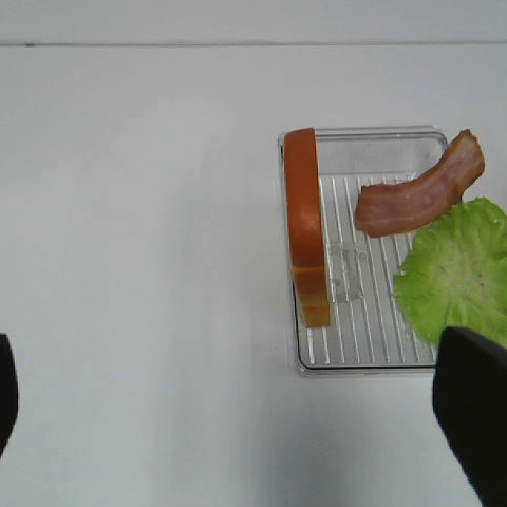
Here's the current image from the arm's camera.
**The bacon strip at (x=404, y=206) within 100 mm of the fingers' ends?
A: Yes
B: No**
B

**How far should the end effector advance along its axis to be level with the lettuce at (x=461, y=277)?
A: 239 mm
B: 109 mm
C: 162 mm**
A

**left or right of the gripper, the lettuce at (x=461, y=277)?
A: right
B: left**
A

